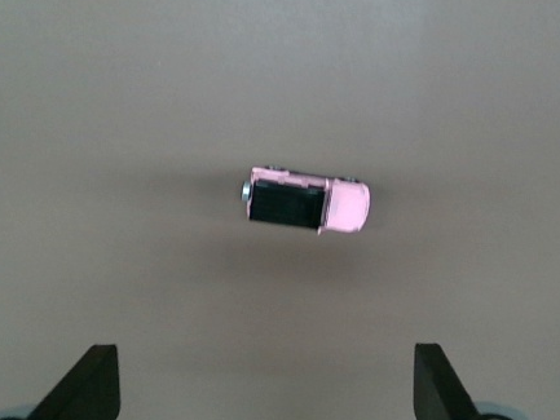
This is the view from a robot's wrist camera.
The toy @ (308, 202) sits 0.331 metres from the gripper's fingertips.
